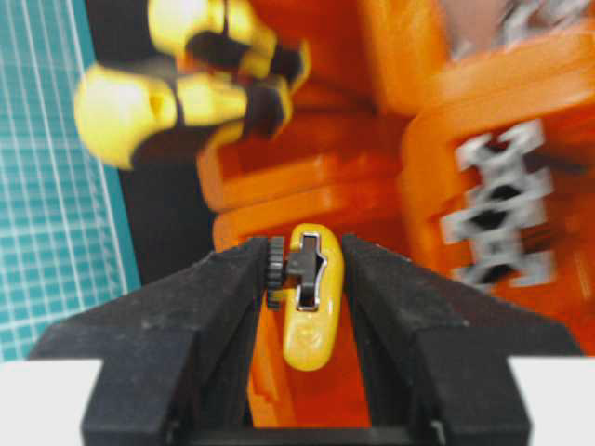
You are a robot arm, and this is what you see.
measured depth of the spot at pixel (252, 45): 9 inches.
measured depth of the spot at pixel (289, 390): 10 inches.
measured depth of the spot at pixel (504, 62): 6 inches.
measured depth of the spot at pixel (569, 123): 6 inches.
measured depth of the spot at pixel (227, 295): 4 inches.
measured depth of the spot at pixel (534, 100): 6 inches.
